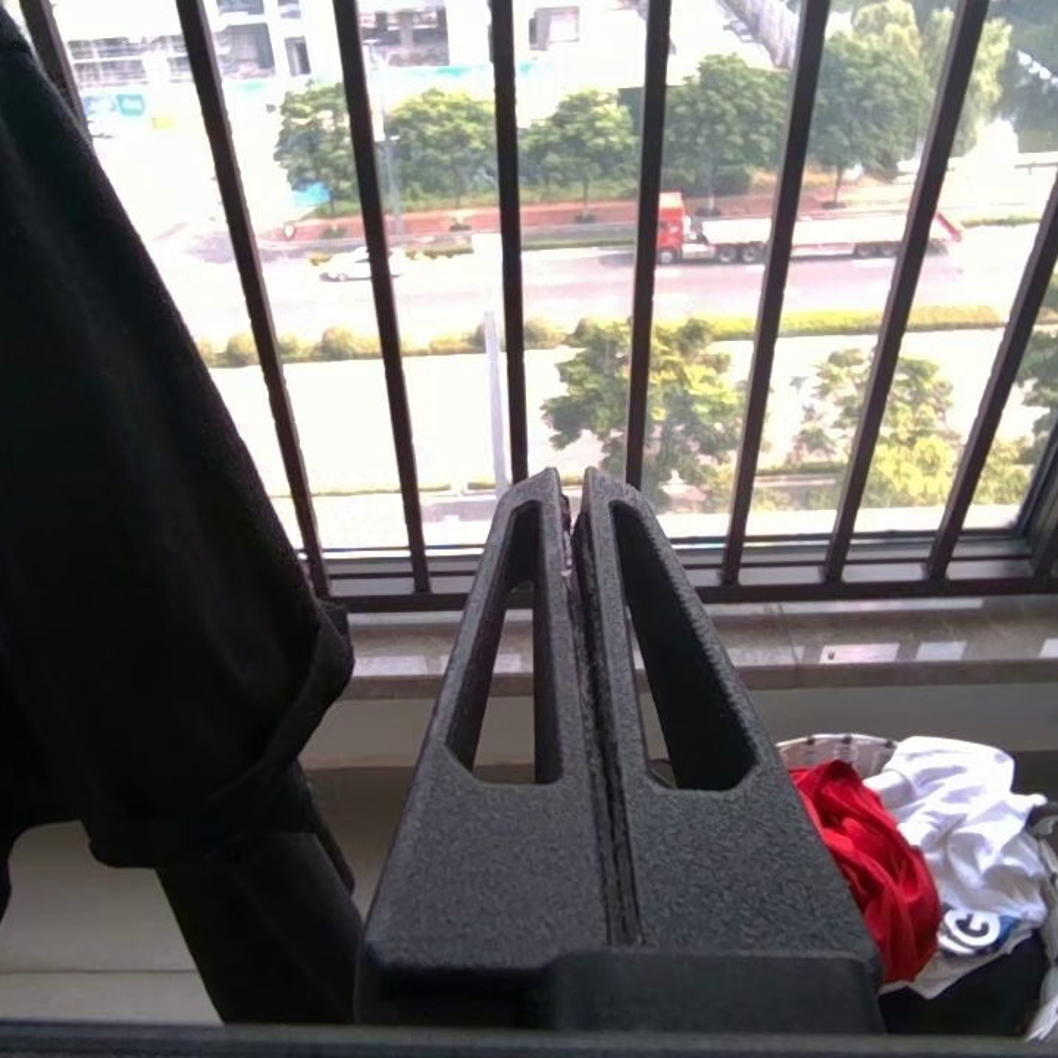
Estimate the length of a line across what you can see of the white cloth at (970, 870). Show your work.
True size ≈ 20.7 cm
Opposite edges: (943, 738), (989, 960)
Size in pixels = √((989 − 943)² + (960 − 738)²) = 227 px
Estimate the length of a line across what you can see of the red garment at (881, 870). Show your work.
True size ≈ 19.4 cm
Opposite edges: (832, 762), (924, 964)
Size in pixels = √((924 − 832)² + (964 − 762)²) = 222 px
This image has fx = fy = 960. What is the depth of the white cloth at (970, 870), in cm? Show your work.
Distance = focal length × true size ÷ size in pixels = 960 × 20.7 ÷ 227 = 87.5 cm
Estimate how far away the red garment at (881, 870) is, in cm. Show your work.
Distance = focal length × true size ÷ size in pixels = 960 × 19.4 ÷ 222 = 83.9 cm
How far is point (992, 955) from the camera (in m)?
0.817
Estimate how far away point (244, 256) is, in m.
0.886
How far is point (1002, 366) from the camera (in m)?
0.972
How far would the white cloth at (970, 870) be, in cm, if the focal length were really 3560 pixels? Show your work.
Distance = focal length × true size ÷ size in pixels = 3560 × 20.7 ÷ 227 = 324.6 cm
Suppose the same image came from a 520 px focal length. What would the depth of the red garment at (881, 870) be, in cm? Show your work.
Distance = focal length × true size ÷ size in pixels = 520 × 19.4 ÷ 222 = 45.4 cm
